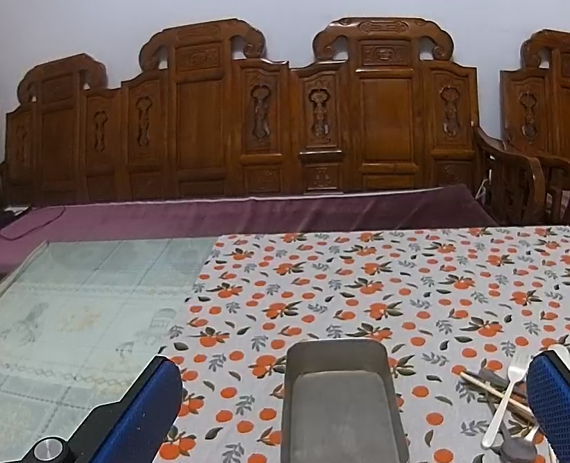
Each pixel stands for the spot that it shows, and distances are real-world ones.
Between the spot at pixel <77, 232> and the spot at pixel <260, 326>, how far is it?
They're about 104 cm apart.

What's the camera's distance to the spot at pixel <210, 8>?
150 cm, roughly.

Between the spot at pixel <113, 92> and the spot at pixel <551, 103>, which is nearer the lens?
The closer one is the spot at pixel <551, 103>.

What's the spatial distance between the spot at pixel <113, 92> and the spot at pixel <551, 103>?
I'd say 178 cm.

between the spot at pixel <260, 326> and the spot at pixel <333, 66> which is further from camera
It's the spot at pixel <333, 66>.

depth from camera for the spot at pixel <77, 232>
Roughly 140 cm from the viewpoint.

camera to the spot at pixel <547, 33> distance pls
It's roughly 131 cm from the lens.

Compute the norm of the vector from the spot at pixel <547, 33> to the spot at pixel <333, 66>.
It's about 87 cm.

